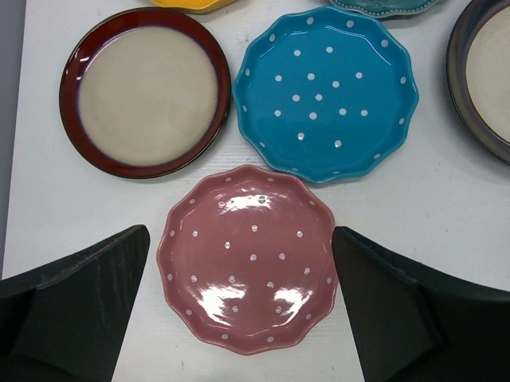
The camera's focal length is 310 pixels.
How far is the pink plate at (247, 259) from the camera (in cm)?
32.3
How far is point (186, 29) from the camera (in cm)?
36.1
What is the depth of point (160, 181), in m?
0.36
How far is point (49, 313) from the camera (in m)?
0.08
